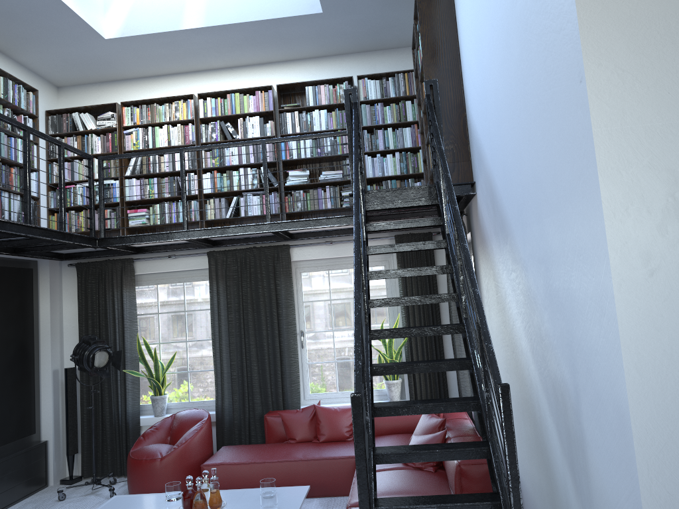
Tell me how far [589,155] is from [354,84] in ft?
16.4

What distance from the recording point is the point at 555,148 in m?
2.25

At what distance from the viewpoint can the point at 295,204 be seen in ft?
20.9

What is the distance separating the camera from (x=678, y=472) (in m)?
1.71

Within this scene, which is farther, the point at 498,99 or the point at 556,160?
the point at 498,99

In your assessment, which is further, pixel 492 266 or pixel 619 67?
pixel 492 266

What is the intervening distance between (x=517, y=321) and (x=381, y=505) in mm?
1298

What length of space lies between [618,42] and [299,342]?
524 cm

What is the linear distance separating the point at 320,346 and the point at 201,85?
11.0 feet

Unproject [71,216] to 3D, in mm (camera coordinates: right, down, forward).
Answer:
(-3013, -164, 6601)

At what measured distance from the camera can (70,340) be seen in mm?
6713

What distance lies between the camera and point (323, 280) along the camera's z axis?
6.65 metres

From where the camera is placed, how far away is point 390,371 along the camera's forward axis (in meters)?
3.10

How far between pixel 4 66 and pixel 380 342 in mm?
4930

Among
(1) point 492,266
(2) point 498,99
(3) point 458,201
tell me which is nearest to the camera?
(2) point 498,99

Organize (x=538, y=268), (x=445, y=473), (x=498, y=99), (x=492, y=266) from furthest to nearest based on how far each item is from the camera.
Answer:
(x=445, y=473), (x=492, y=266), (x=498, y=99), (x=538, y=268)

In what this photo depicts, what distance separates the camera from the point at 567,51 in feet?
6.61

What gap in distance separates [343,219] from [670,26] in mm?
3939

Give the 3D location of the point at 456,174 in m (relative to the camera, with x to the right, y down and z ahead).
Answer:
(0.89, -0.43, 4.48)

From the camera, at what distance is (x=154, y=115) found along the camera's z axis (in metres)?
6.65

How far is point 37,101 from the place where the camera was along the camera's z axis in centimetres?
613

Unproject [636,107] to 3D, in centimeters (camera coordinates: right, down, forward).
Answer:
(93, -39, 184)

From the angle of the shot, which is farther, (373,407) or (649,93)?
(373,407)
